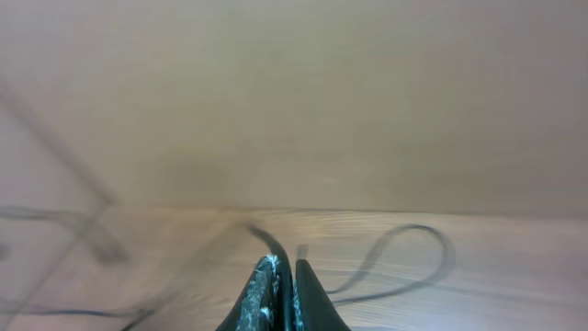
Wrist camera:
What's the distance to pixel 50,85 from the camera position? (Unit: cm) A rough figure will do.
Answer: 72 cm
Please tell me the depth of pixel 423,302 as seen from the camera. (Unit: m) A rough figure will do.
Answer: 0.55 m
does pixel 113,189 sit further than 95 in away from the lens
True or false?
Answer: false
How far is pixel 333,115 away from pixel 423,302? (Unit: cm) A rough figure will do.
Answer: 38 cm
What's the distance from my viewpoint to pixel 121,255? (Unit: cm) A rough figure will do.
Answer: 88 cm
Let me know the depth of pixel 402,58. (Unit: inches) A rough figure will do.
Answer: 18 in
